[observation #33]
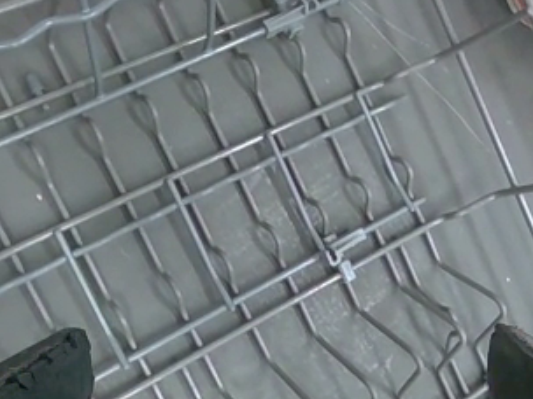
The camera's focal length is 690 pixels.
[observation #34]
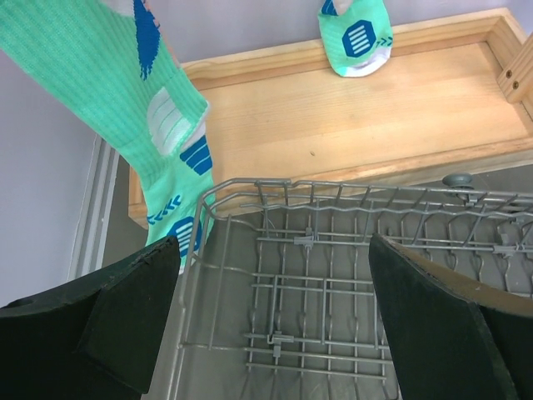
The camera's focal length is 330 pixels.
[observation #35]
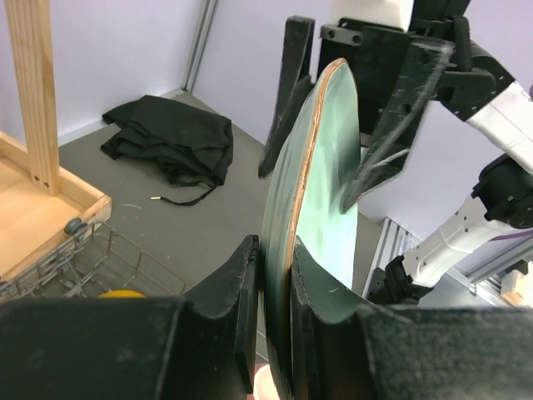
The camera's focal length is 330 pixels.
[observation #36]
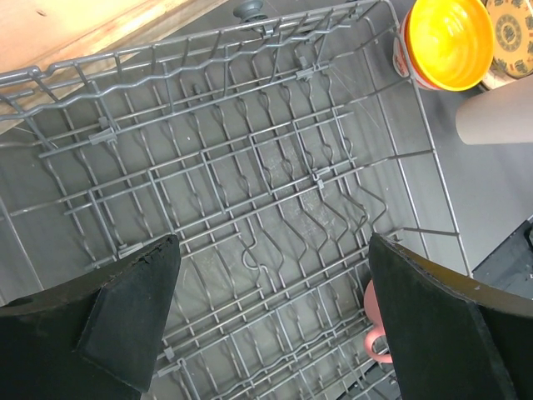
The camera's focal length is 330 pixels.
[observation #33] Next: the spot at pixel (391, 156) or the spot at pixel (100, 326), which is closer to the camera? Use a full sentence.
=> The nearer to the camera, of the spot at pixel (391, 156) and the spot at pixel (100, 326), is the spot at pixel (100, 326).
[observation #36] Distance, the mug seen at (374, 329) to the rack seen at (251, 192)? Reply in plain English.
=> Straight-line distance, the mug seen at (374, 329) to the rack seen at (251, 192): 23.0 cm.
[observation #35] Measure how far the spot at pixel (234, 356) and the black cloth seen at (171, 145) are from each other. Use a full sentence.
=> Measured in 3D, the distance from the spot at pixel (234, 356) to the black cloth seen at (171, 145) is 69.2 cm.
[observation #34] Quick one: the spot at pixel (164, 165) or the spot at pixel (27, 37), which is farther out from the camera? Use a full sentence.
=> Of the pair the spot at pixel (27, 37) and the spot at pixel (164, 165), the one farther out is the spot at pixel (164, 165).
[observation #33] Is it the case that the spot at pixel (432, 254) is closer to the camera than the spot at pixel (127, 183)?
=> no
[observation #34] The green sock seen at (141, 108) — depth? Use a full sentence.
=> The camera is separated from the green sock seen at (141, 108) by 22.3 cm.
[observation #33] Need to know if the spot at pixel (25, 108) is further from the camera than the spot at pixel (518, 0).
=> no
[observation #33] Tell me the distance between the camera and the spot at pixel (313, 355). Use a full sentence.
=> The spot at pixel (313, 355) has a depth from the camera of 35.9 cm.
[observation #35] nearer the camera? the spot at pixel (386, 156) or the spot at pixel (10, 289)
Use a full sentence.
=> Looking at the spot at pixel (386, 156) and the spot at pixel (10, 289), the camera sits closer to the spot at pixel (386, 156).
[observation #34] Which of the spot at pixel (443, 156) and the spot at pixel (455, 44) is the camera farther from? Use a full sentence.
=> Measured from the camera, the farther of the spot at pixel (443, 156) and the spot at pixel (455, 44) is the spot at pixel (455, 44).
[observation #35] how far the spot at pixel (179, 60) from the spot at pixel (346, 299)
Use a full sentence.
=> The distance from the spot at pixel (179, 60) to the spot at pixel (346, 299) is 97.5 cm.
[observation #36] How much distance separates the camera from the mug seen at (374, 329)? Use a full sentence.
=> The range from the camera to the mug seen at (374, 329) is 40.4 cm.
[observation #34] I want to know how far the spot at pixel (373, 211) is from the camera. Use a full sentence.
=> The distance between the lens and the spot at pixel (373, 211) is 35.9 cm.
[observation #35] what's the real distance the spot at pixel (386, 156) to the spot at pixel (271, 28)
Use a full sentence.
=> As the crow flies, the spot at pixel (386, 156) to the spot at pixel (271, 28) is 72.4 cm.
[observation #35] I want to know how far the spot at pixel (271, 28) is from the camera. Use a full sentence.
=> Relative to the camera, the spot at pixel (271, 28) sits at a depth of 82.8 cm.
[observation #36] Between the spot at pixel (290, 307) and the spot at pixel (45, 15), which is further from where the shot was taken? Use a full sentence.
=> Of the two, the spot at pixel (45, 15) and the spot at pixel (290, 307), the farther is the spot at pixel (290, 307).
